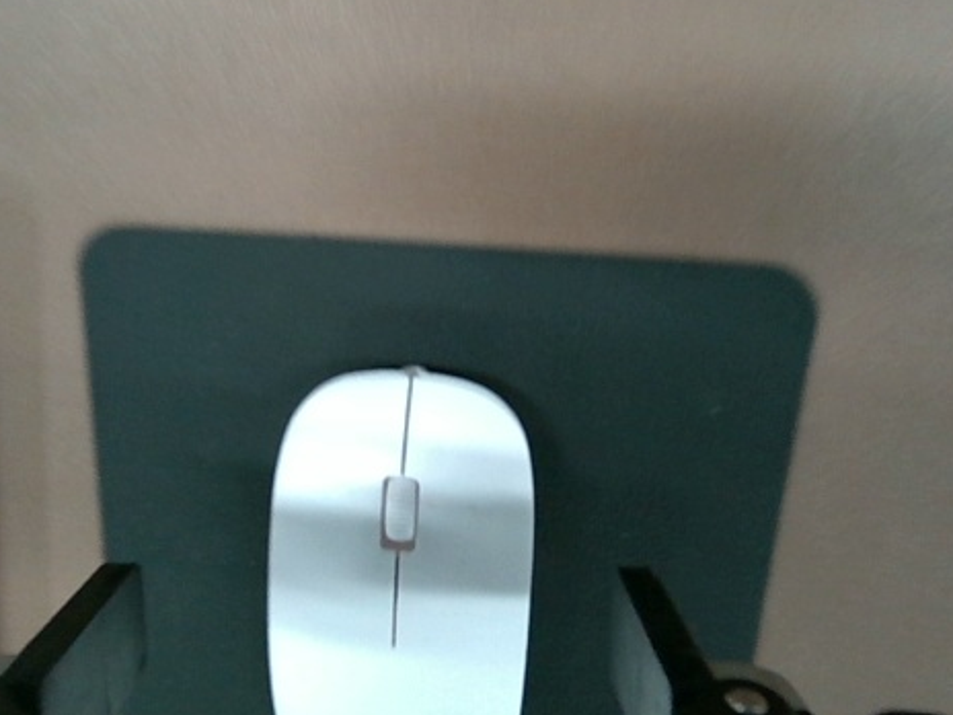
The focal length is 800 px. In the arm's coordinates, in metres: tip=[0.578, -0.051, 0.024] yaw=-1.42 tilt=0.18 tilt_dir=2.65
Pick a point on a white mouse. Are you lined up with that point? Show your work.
White mouse: pixel (403, 580)
Where the gripper would land: (384, 588)
Gap right in the image ≈ 0.004 m
Gap up in the image ≈ 0.001 m
Image right, in the arm's axes = (cos(yaw), sin(yaw)) = (cos(-1.42), sin(-1.42)) = (0.150, -0.989)
Image up, in the arm's axes = (-sin(yaw), cos(yaw)) = (0.989, 0.150)
Move = gap right * image right + gap up * image up = 0.004 * (0.150, -0.989) + 0.001 * (0.989, 0.150) = (0.002, -0.004) m
Target = tip + move = (0.578, -0.051) + (0.002, -0.004) = (0.580, -0.055) m
Length of the move = sqrt(0.002^2 + (-0.004)^2) = 0.004 m
Lined up (within 0.02 m)? 0.004 < 0.02, so yes
